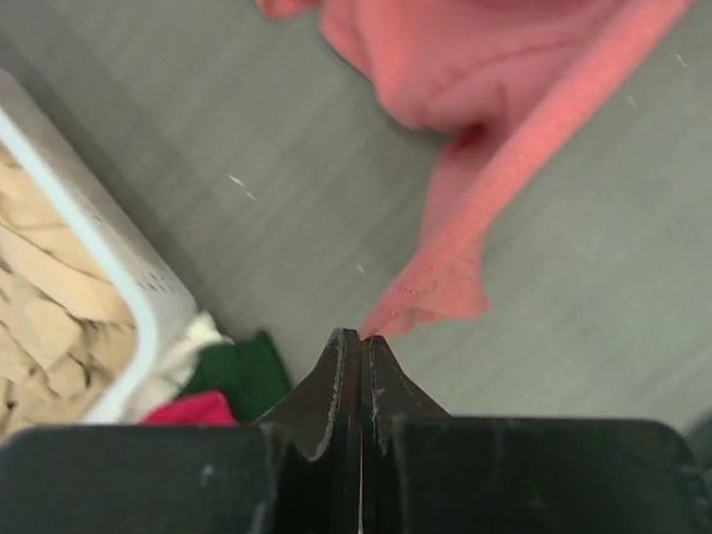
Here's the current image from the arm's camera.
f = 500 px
Operator: How far away does the point at column 255, row 110 sit from the point where this was shot?
A. 37.4 cm
B. 77.1 cm
Robot: A.
Operator: how far the point at column 612, row 385 from the point at column 468, row 349
A. 19.8 cm
B. 9.4 cm
Robot: B.
Operator: What distance is the point at column 419, row 362 from the camera at?
A. 8.2 cm
B. 4.0 cm
C. 34.7 cm
D. 16.9 cm
Robot: C.
Operator: How far off is the point at column 468, row 439 from whoever took this picture?
A. 5.6 cm
B. 1.1 cm
C. 1.9 cm
D. 3.3 cm
Robot: D.
Operator: What is the distance between the camera and the point at column 612, row 385?
A. 31.1 cm
B. 67.4 cm
C. 317.5 cm
D. 146.3 cm
Robot: A.
